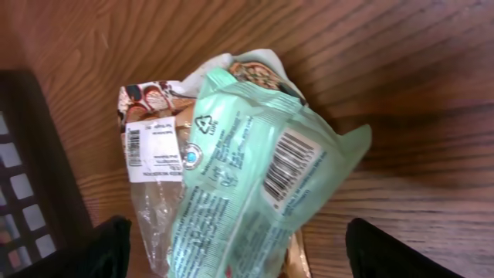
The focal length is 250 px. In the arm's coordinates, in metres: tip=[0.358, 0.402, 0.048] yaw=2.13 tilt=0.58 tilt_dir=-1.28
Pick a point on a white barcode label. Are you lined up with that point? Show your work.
White barcode label: pixel (297, 150)
Spot straight below the gripper: (255, 218)
Error right in the picture ≈ 0.012 m
Error up in the picture ≈ 0.029 m
Picture right, in the arm's axes = (cos(yaw), sin(yaw)) = (cos(2.13), sin(2.13)) = (-0.531, 0.848)
Picture up, in the arm's axes = (-sin(yaw), cos(yaw)) = (-0.848, -0.531)
Move = error right × picture right + error up × picture up = 0.012 × (-0.531, 0.848) + 0.029 × (-0.848, -0.531) = (-0.031, -0.005) m
Target = tip + move = (0.358, 0.402) + (-0.031, -0.005) = (0.327, 0.397) m
Length of the move = √((-0.031)² + (-0.005)²) = 0.031 m
Lined up (within 0.02 m)? 0.031 ≥ 0.02, so no
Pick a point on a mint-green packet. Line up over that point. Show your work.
Mint-green packet: pixel (270, 161)
Spot straight below the gripper: (255, 218)
Error right in the picture ≈ 0.002 m
Error up in the picture ≈ 0.022 m
Picture right, in the arm's axes = (cos(yaw), sin(yaw)) = (cos(2.13), sin(2.13)) = (-0.531, 0.848)
Picture up, in the arm's axes = (-sin(yaw), cos(yaw)) = (-0.848, -0.531)
Move = error right × picture right + error up × picture up = 0.002 × (-0.531, 0.848) + 0.022 × (-0.848, -0.531) = (-0.020, -0.010) m
Target = tip + move = (0.358, 0.402) + (-0.020, -0.010) = (0.338, 0.392) m
Length of the move = √((-0.020)² + (-0.010)²) = 0.022 m
Lined up to begin with (within 0.02 m)? 0.022 ≥ 0.02, so no
